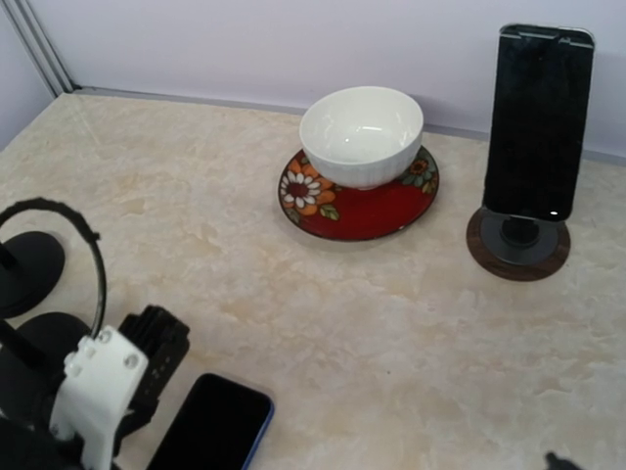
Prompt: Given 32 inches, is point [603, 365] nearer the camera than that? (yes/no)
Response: yes

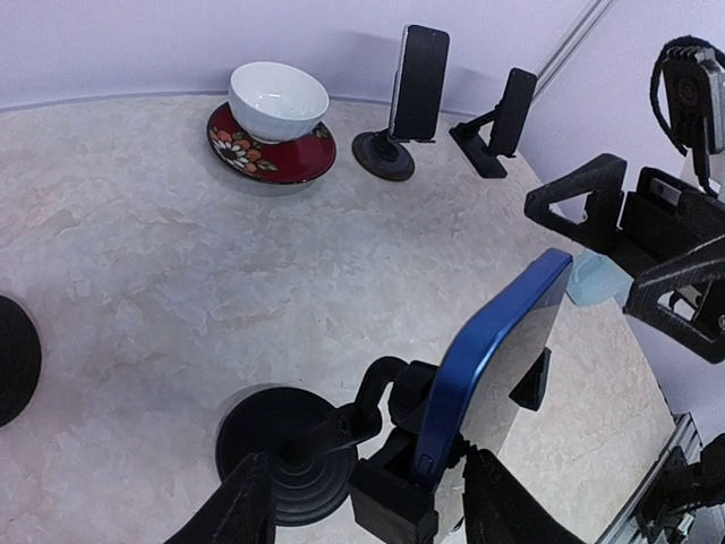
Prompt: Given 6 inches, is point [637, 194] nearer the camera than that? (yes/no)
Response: no

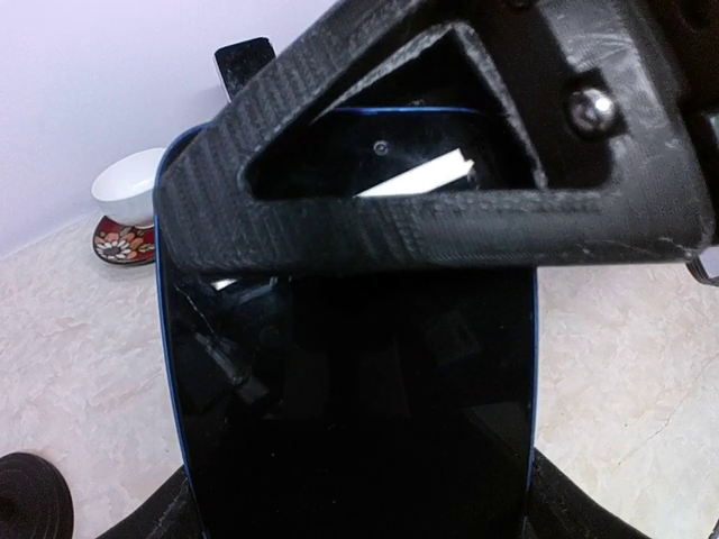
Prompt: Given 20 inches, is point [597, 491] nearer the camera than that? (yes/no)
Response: yes

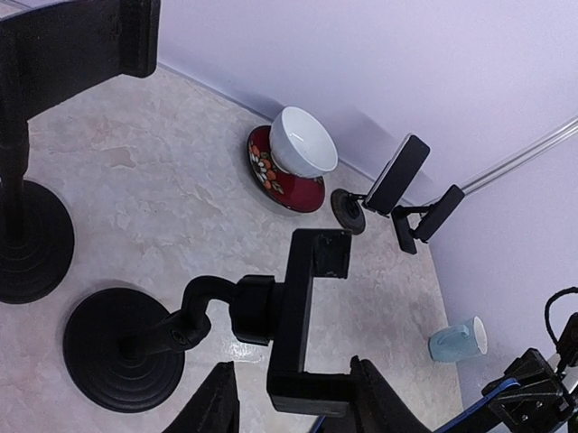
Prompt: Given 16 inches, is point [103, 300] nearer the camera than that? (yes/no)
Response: yes

